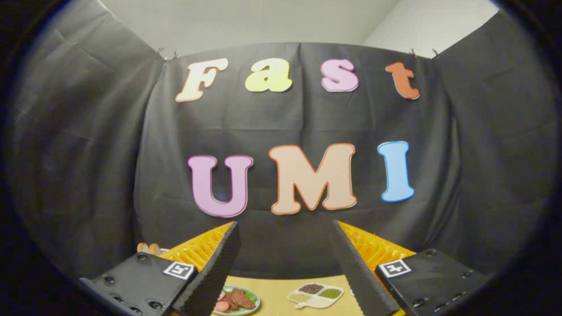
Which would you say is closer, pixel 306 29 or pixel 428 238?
pixel 428 238

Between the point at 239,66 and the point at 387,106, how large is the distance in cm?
77.5

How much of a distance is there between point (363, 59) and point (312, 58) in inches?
10.98

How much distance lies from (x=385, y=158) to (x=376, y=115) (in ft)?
0.714

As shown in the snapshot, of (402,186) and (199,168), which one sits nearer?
(402,186)

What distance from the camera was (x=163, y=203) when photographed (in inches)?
29.74

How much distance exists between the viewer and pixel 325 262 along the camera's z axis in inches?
25.46

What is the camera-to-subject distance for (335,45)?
815 millimetres

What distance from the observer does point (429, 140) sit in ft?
2.125

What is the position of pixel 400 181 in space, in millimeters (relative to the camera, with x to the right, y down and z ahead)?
(491, 119, 655)

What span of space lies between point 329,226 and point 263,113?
60.5cm

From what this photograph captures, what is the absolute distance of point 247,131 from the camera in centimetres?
78.2

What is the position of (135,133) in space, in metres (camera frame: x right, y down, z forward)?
(-0.842, -0.148, 0.825)

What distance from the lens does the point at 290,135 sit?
29.67 inches

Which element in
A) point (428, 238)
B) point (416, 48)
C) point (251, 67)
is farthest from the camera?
point (416, 48)

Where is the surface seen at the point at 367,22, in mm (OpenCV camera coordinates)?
(1149, -2095, 1644)

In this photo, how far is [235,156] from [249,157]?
6.3 centimetres

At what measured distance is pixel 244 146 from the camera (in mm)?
768

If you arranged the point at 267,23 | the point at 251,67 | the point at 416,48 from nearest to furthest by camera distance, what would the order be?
1. the point at 251,67
2. the point at 416,48
3. the point at 267,23

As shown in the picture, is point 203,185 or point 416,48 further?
point 416,48

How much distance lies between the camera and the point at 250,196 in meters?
0.726

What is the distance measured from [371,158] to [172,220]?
3.107 ft

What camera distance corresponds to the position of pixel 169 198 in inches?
29.84
